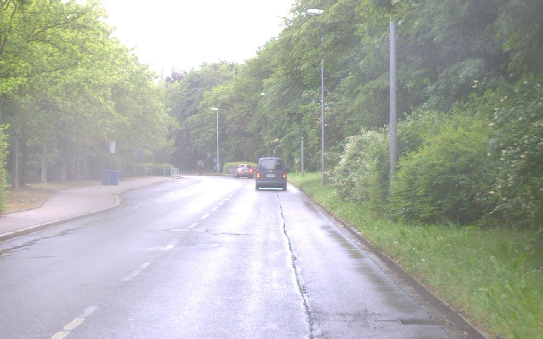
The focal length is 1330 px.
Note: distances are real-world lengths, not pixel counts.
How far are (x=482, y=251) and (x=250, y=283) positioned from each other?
287 centimetres

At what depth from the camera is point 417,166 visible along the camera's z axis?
24936 mm

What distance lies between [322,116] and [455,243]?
50.3 meters

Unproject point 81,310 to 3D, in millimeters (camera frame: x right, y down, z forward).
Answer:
(-1889, 1393, 13183)

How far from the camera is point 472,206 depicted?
881 inches

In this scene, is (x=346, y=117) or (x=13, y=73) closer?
(x=13, y=73)

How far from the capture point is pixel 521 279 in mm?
12746

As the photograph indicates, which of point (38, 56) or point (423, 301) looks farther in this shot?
point (38, 56)

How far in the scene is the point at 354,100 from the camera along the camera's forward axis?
65.2 m

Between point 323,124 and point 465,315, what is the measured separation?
55744 millimetres

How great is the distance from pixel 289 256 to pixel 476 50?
10.2m

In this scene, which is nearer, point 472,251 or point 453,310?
point 453,310

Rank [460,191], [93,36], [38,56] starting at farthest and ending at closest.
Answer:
[93,36], [38,56], [460,191]

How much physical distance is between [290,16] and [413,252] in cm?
5856

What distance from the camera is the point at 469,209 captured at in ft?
72.4

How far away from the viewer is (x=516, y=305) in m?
11.4

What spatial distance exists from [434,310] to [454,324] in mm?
805

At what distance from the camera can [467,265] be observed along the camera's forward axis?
15.1 m

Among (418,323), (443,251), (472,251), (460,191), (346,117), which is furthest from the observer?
(346,117)

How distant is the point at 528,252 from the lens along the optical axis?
52.5 ft

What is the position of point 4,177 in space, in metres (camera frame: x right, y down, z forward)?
(-7.02, 0.21, 34.88)

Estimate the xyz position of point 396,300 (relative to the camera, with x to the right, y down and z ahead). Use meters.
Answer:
(1.39, 1.46, 14.86)

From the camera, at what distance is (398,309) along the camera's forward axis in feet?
45.0
